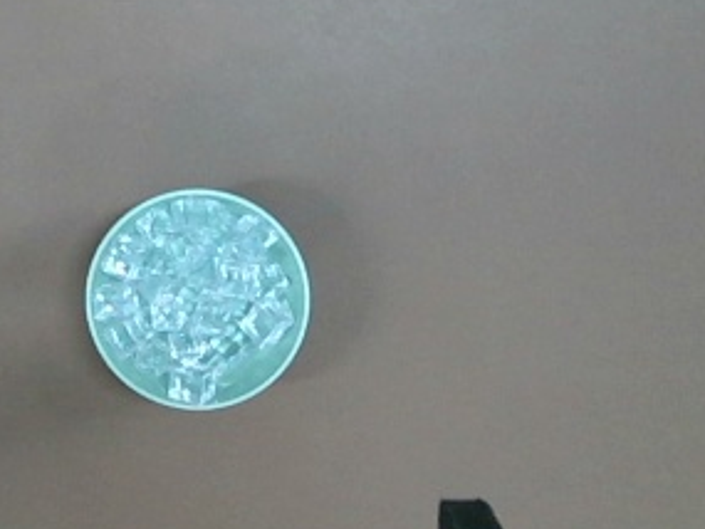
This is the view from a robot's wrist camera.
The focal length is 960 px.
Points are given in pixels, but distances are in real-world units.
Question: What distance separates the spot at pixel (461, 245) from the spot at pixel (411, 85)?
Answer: 109 millimeters

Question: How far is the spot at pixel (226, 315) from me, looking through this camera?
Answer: 595 millimeters

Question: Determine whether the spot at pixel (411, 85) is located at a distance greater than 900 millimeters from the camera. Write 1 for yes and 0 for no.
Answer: 0

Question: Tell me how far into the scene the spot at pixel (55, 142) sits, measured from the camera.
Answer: 594 millimeters

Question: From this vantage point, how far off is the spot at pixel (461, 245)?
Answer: 636 millimeters

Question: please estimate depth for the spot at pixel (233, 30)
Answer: 595 millimeters

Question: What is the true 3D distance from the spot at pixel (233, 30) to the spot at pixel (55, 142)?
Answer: 135 millimeters

